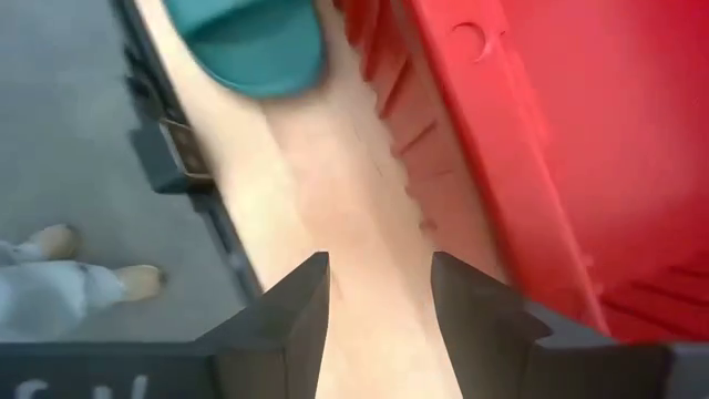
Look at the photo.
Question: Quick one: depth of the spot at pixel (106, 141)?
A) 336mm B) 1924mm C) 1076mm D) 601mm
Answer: C

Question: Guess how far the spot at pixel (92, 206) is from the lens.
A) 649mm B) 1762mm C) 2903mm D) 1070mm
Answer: D

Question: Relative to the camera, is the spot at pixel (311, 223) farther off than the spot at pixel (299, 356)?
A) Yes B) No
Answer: A

